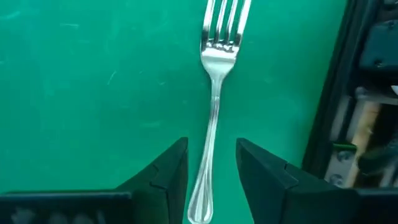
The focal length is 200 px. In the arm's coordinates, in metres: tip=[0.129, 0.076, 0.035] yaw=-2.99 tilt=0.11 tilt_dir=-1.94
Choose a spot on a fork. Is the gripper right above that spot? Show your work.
Fork: pixel (215, 93)
Going straight down, the gripper lands at: (210, 123)
Offset right in the image: about 0.004 m
Offset up in the image: about 0.022 m
Image right, in the arm's axes = (cos(yaw), sin(yaw)) = (cos(-2.99), sin(-2.99)) = (-0.989, -0.151)
Image up, in the arm's axes = (-sin(yaw), cos(yaw)) = (0.151, -0.989)
Move = offset right * image right + offset up * image up = 0.004 * (-0.989, -0.151) + 0.022 * (0.151, -0.989) = (-0.001, -0.022) m
Target = tip + move = (0.129, 0.076) + (-0.001, -0.022) = (0.128, 0.054) m
Length of the move = sqrt((-0.001)^2 + (-0.022)^2) = 0.022 m
Lined up (within 0.02 m)? 0.022 >= 0.02, so no
